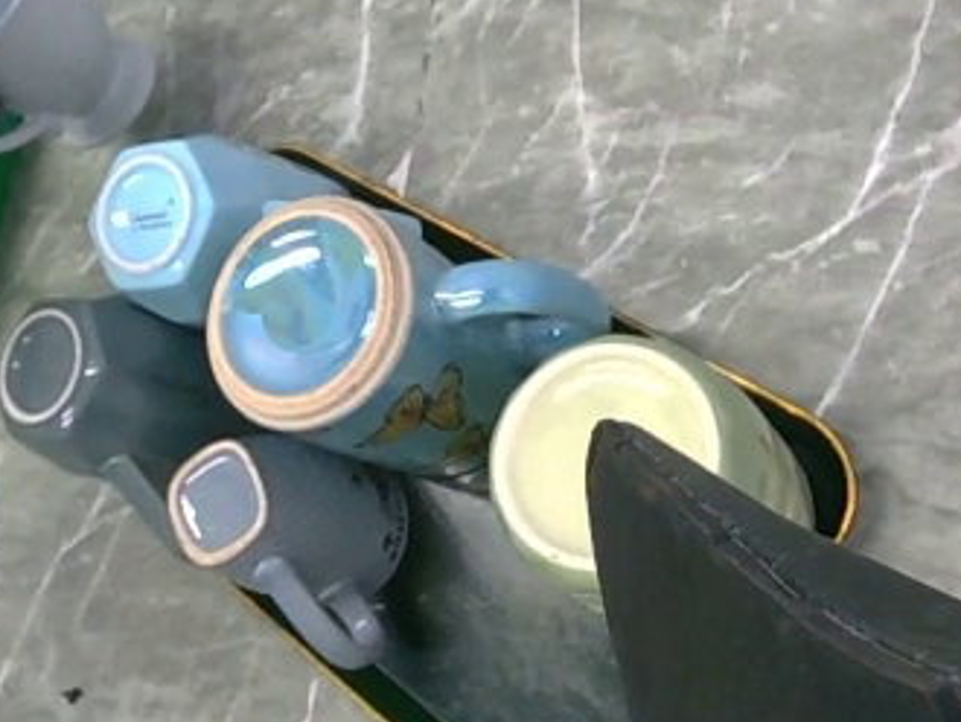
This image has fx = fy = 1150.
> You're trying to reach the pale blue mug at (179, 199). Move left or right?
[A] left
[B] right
[A] left
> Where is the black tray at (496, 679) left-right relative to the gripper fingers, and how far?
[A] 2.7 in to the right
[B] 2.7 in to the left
[A] 2.7 in to the right
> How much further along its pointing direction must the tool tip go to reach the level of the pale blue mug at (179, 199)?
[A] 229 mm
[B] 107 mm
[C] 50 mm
[A] 229 mm
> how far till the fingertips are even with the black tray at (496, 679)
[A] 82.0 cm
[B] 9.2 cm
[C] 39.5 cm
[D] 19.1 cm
[B] 9.2 cm
